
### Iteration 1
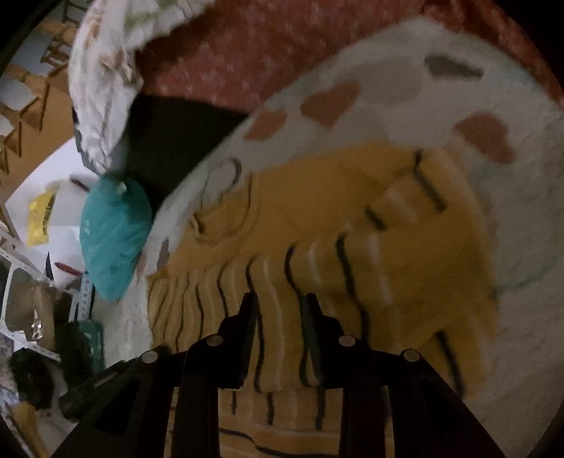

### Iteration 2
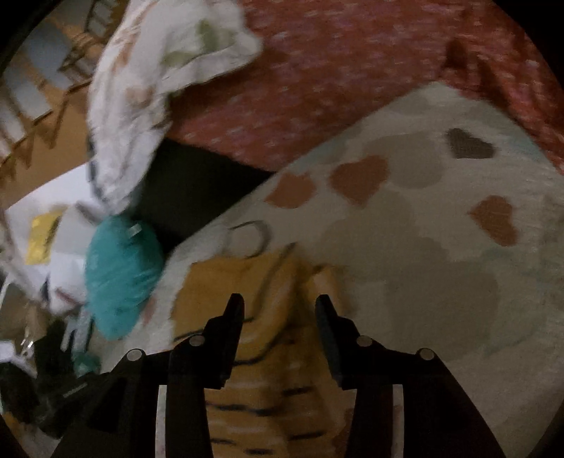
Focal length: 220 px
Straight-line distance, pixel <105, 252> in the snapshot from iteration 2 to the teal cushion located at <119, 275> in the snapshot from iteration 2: 2.9 inches.
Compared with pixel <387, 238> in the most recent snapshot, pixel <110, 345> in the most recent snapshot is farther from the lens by 12.3 inches.
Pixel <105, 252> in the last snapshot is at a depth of 16.8 inches.
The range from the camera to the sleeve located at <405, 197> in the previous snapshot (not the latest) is 4.6 inches.
